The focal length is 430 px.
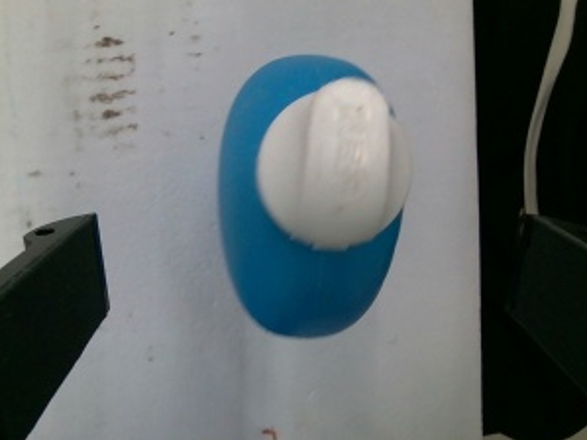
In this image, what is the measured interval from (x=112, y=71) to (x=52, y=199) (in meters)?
0.089

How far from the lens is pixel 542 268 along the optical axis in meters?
0.092

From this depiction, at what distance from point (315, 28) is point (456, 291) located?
198mm

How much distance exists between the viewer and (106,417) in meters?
0.267

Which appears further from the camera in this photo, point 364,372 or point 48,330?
point 364,372

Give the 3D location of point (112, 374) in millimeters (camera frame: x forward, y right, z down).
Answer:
(267, -116, 99)

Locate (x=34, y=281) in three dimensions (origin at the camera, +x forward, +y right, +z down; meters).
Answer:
(0.069, -0.044, 0.010)

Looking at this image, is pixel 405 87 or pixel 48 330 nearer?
pixel 48 330

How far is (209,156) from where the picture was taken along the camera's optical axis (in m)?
0.271

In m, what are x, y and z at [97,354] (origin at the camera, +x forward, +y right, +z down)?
(0.265, -0.126, 0.086)

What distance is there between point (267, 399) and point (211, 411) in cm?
3.8

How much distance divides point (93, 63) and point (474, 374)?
324 mm

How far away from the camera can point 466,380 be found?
29.7cm

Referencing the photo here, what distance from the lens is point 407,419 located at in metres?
0.292

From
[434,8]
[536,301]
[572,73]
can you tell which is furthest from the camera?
[572,73]

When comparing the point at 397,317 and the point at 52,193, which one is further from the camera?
the point at 397,317

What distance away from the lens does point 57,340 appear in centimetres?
7.6

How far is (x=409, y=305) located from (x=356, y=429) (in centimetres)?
9.0

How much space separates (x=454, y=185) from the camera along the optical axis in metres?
0.292

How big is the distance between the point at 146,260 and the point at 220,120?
10.1 centimetres

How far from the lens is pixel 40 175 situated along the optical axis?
258mm

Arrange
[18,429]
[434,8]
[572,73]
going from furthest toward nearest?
[572,73] > [434,8] > [18,429]

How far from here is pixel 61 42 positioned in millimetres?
257
